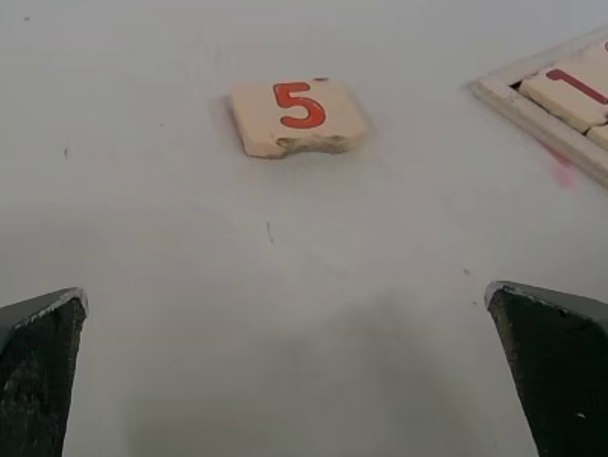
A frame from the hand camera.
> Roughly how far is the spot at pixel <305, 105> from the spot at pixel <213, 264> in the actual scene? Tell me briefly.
6.2 cm
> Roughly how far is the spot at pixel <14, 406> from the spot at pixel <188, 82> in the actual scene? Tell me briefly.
13.1 cm
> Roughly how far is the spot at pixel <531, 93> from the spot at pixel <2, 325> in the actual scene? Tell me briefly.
17.9 cm
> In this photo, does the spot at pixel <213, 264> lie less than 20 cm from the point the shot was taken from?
Yep.
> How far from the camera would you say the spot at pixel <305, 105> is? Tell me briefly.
17.5 cm, roughly.
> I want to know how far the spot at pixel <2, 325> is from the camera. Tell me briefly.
Estimated at 7.1 cm.
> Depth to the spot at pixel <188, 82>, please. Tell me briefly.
It's about 18.0 cm away.
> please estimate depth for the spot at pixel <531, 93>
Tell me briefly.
Its depth is about 20.1 cm.
